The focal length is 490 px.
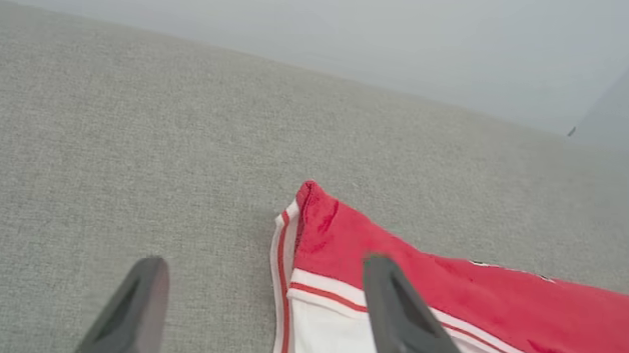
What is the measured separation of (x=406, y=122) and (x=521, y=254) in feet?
0.536

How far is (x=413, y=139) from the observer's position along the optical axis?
0.458m

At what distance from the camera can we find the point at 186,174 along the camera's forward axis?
0.328m

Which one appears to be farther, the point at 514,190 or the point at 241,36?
the point at 241,36

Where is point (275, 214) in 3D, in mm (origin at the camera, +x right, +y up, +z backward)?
(-26, -26, -328)

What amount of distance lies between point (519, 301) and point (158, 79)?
31.7 cm

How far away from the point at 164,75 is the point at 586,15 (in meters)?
0.617

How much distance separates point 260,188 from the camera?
34.0cm

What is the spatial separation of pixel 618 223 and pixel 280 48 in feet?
1.513

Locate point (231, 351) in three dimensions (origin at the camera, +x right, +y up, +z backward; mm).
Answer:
(-44, -94, -252)

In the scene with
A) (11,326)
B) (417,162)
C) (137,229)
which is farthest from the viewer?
(417,162)

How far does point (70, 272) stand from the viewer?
25.2 cm

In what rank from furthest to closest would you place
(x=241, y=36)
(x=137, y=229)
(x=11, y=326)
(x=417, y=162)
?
(x=241, y=36) → (x=417, y=162) → (x=137, y=229) → (x=11, y=326)

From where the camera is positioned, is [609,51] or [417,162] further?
[609,51]

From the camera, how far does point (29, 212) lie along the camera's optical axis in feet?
0.884

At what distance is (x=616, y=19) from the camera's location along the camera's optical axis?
0.746 m

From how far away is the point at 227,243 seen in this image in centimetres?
29.8

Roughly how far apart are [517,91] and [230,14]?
460mm

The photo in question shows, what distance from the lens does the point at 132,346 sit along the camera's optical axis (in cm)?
7.7

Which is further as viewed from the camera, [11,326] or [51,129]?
[51,129]

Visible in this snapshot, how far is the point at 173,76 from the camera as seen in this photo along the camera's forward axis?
41.1cm

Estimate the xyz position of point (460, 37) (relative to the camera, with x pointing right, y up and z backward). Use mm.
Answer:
(204, 196, -732)

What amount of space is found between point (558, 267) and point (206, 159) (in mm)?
281
